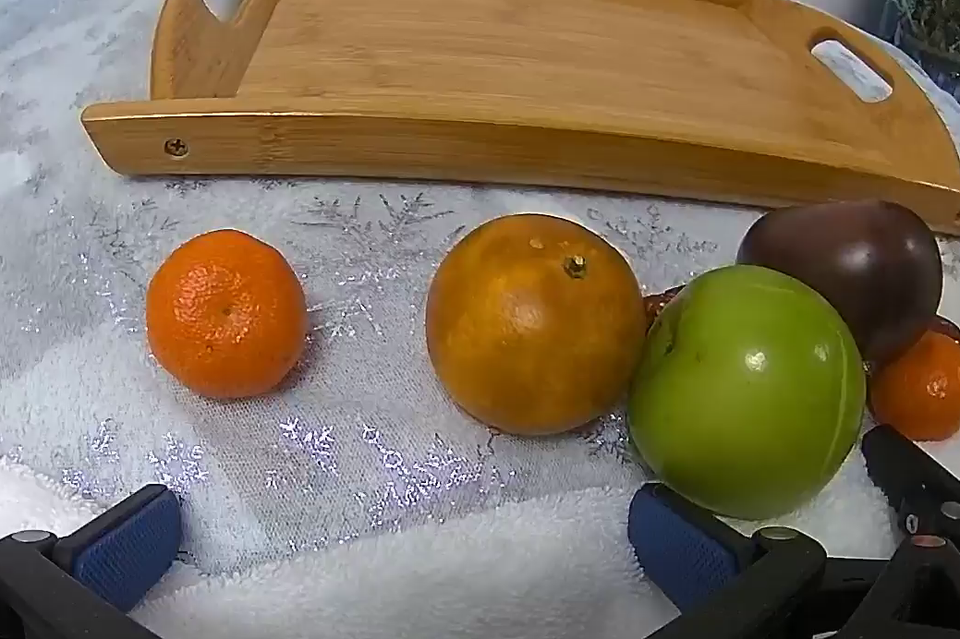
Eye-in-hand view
Operator: Which lies at a shorter distance from the camera: the small mandarin @ (226, 312) or the bare wooden tray @ (504, 52)?
Robot: The small mandarin.
Operator: Hey, which is nearer the camera, the dark purple fruit @ (847, 272) or the green round fruit @ (747, 390)?
Robot: The green round fruit.
Operator: How far should the jaws open to grab the small mandarin @ (226, 312)? No need to be exact.
Robot: 0.04 m.
